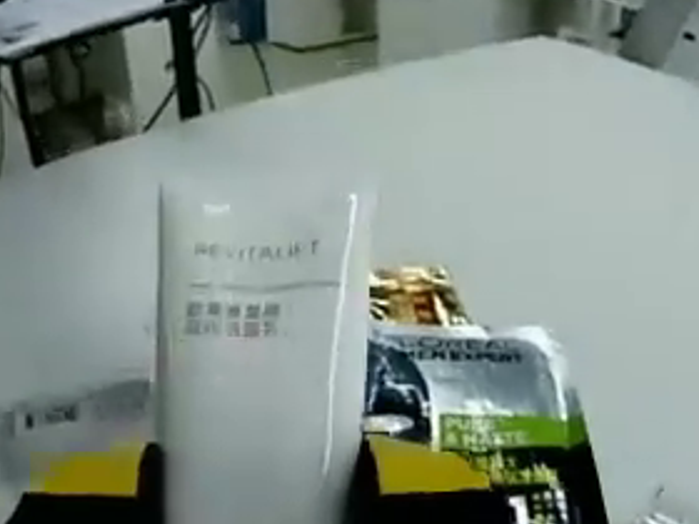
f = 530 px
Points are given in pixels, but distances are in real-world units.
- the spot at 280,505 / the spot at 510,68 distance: 792 mm
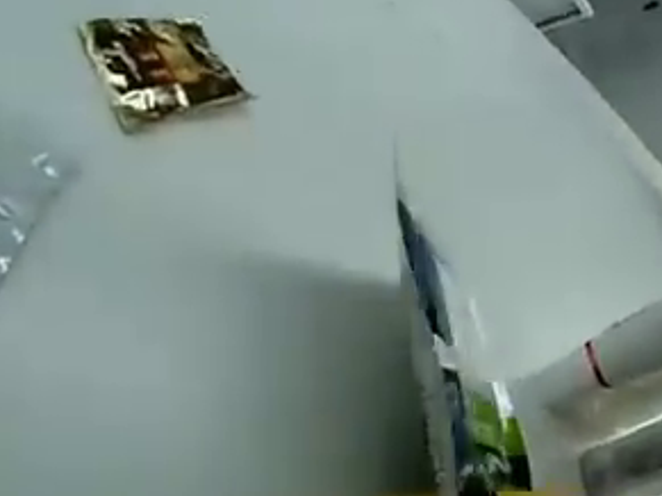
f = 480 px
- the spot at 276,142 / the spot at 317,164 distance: 21 mm
